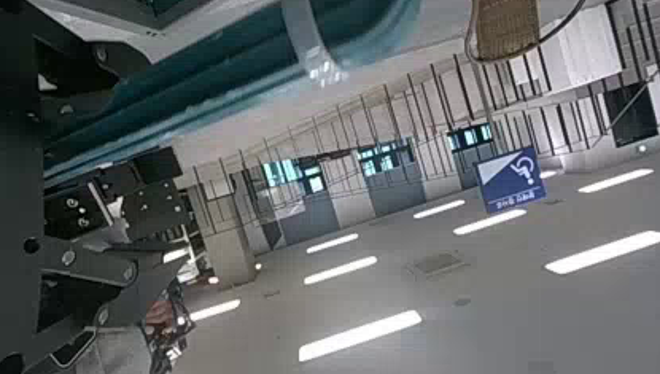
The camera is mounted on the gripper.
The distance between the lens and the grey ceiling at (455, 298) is 353.2cm.
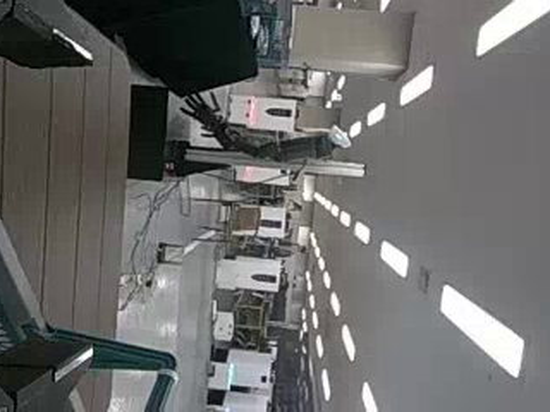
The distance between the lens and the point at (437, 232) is 359.0cm.
